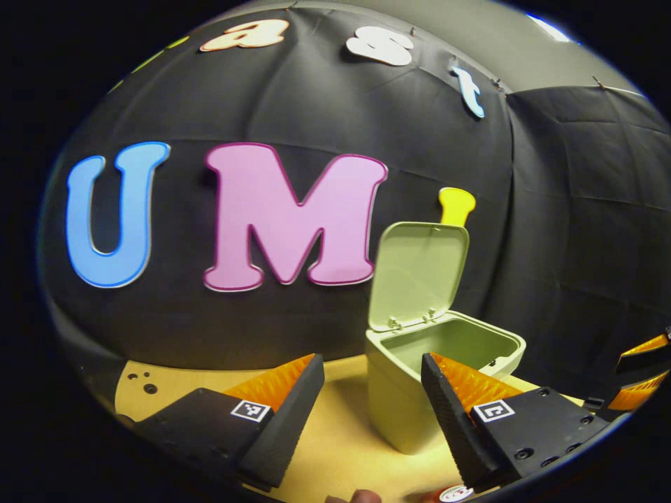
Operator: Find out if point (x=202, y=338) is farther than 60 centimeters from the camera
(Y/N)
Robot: N.
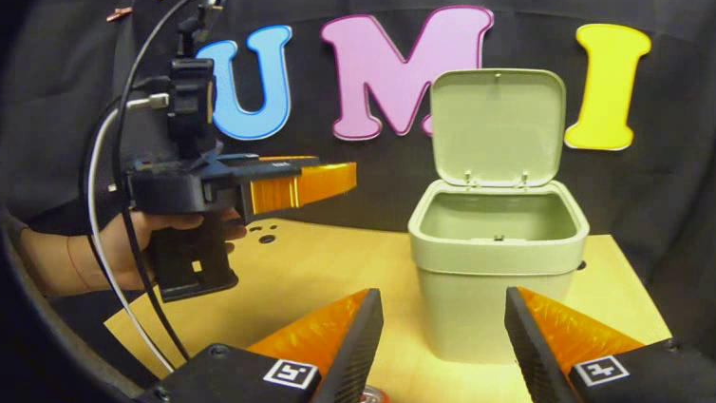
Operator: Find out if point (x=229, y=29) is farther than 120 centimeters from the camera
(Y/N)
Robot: N.
